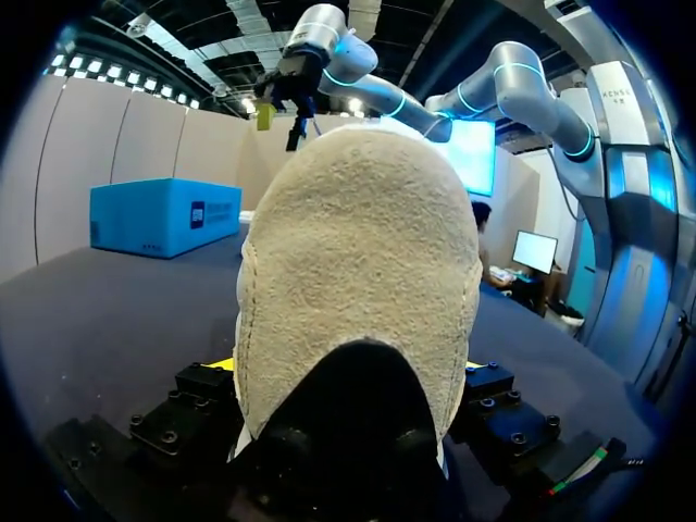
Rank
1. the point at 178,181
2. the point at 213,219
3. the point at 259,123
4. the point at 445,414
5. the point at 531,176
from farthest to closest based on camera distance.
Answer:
the point at 531,176
the point at 213,219
the point at 178,181
the point at 259,123
the point at 445,414

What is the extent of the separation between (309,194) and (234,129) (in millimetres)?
2875

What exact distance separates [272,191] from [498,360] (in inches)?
8.93

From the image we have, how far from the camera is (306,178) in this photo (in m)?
0.061

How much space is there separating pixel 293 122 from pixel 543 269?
3103 mm

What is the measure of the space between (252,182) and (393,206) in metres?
2.688

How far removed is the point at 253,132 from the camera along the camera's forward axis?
2198 mm

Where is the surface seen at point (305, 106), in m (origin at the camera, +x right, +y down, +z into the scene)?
(-0.075, -0.290, 0.339)

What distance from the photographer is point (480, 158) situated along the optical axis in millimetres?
1434

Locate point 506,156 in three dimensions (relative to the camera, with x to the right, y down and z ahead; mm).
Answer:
(1762, -1213, 1866)

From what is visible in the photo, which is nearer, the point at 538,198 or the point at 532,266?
the point at 532,266

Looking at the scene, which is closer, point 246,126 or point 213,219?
point 213,219

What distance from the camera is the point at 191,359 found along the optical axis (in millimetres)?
125

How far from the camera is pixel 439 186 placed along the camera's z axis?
2.43 inches

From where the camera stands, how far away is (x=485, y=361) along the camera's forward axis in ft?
0.553

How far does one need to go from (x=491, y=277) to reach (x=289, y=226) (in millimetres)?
2060

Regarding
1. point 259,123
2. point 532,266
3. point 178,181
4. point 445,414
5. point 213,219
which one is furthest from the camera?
point 532,266

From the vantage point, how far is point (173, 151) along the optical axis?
1590mm

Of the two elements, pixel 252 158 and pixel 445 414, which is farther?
pixel 252 158

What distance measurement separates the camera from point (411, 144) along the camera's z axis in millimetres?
61

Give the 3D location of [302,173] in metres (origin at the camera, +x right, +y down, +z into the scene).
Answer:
(-0.012, -0.027, 0.061)

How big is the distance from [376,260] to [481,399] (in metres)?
0.062

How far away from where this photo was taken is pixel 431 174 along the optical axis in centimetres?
6.1
